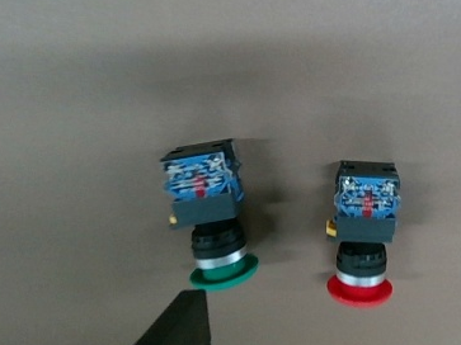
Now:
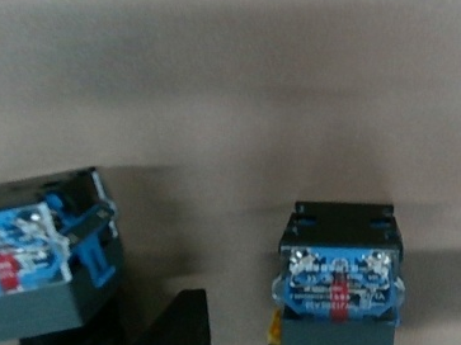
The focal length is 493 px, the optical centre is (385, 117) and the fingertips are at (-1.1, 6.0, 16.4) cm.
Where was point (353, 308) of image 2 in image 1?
[374, 210]
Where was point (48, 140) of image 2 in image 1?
[209, 122]
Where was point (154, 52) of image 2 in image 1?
[263, 72]
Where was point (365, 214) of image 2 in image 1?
[379, 166]
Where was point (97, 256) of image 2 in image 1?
[237, 185]
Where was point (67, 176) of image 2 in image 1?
[222, 142]
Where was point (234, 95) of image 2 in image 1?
[307, 99]
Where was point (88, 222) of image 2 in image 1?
[233, 167]
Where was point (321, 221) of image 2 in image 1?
[357, 168]
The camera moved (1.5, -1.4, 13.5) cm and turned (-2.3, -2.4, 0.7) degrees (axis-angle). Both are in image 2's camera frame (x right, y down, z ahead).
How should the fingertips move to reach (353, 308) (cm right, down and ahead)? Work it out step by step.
Match in image 1: (374, 210)
Lens distortion: small
Without the rotation = (374, 210) rotated by (2.3, 2.4, -0.7) degrees = (396, 190)
Parallax in y = 190 - 308 = -118 px
Pixels from centre = 190 - 117 = 73 px
Depth = (focal length * move down - pixels from centre * move ahead) / parallax = (493 * (-1.4) - 73 * 13.5) / (-118) = (-690.2 - 985.5) / (-118) = -1675.7 / (-118) = 14.2 cm
Right of the camera = (x - centre x) * depth / focal length = (353 - 385) * 14.2 / 493 = -0.9 cm
Down from the camera = (y - centre y) * depth / focal length = (308 - 117) * 14.2 / 493 = 5.5 cm
Offset = (right, down, depth) - fingertips = (-0.9, 5.5, 14.2) - (-1.1, 6.0, 16.4) = (0.2, -0.5, -2.2) cm
Would closing now pinch that exact spot? yes
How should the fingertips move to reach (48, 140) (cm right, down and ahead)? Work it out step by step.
Match in image 1: (209, 122)
Lens distortion: small
Without the rotation = (209, 122) rotated by (2.3, 2.4, -0.7) degrees = (232, 104)
Parallax in x = 232 - 48 = 184 px
Pixels from centre = 232 - 385 = -153 px
Depth = (focal length * move right - pixels from centre * move ahead) / parallax = (493 * 1.5 - (-153) * 13.5) / 184 = (739.5 - (-2065.5)) / 184 = 2805 / 184 = 15.2 cm
Right of the camera = (x - centre x) * depth / focal length = (48 - 385) * 15.2 / 493 = -10.4 cm
Down from the camera = (y - centre y) * depth / focal length = (140 - 117) * 15.2 / 493 = 0.7 cm
Offset = (right, down, depth) - fingertips = (-10.4, 0.7, 15.2) - (-1.1, 6.0, 16.4) = (-9.3, -5.3, -1.2) cm
Would closing now pinch that exact spot? no
